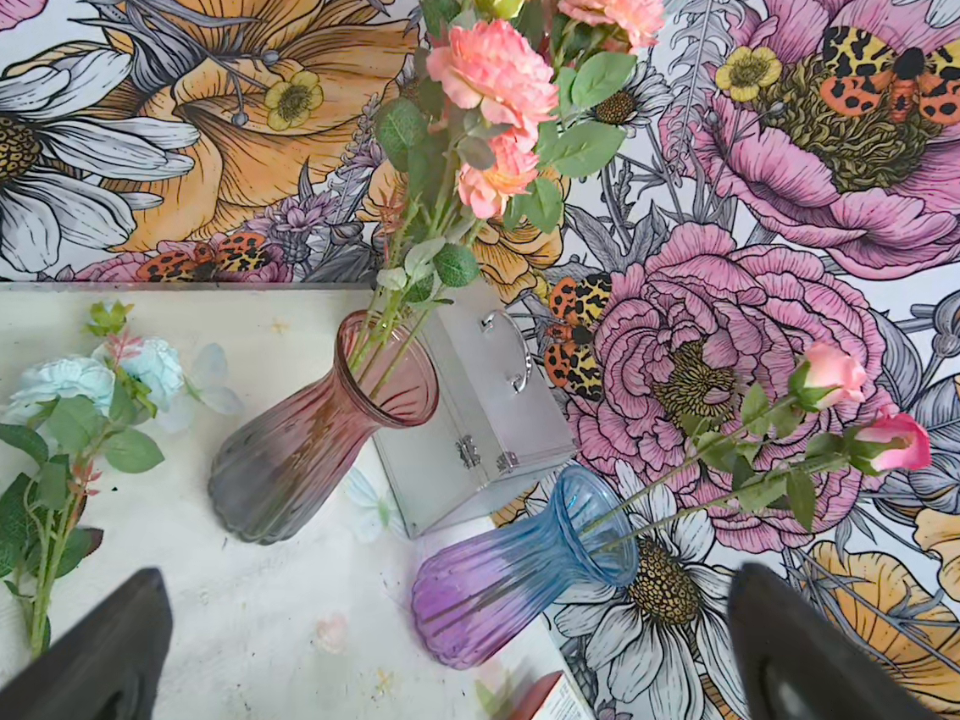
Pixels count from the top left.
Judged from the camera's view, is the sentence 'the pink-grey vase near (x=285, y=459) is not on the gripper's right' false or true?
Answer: True
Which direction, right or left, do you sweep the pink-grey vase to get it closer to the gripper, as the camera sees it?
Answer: Right
